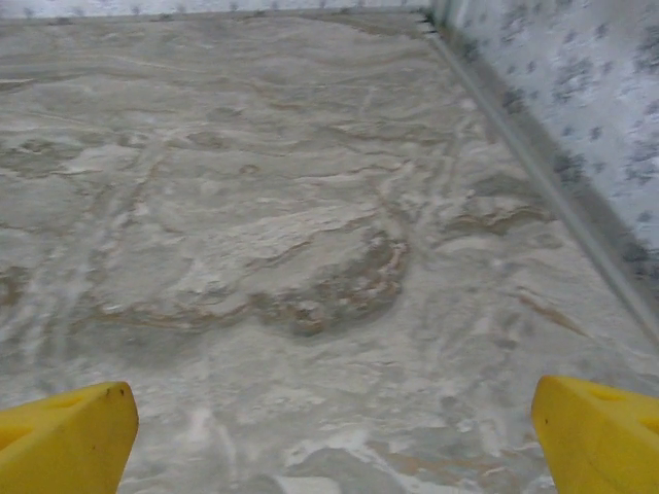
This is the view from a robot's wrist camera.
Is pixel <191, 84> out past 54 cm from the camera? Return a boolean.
false

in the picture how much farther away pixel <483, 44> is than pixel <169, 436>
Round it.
Measured from the camera, pixel <483, 44> sits behind pixel <169, 436> by 31 cm.

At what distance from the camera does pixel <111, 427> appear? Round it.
Measured from the camera, pixel <111, 427> is 9 cm away.

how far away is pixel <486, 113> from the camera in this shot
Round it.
Looking through the camera, pixel <486, 113> is about 40 cm away.

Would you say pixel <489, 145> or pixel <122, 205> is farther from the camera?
Of pixel <489, 145> and pixel <122, 205>, the one sitting further away is pixel <489, 145>.

